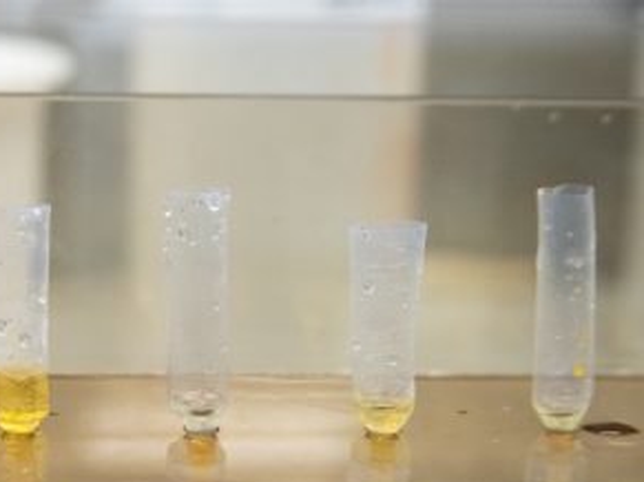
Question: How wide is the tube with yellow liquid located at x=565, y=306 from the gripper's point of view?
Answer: About 13 mm.

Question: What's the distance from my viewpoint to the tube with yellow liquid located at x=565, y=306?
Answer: About 497 mm.

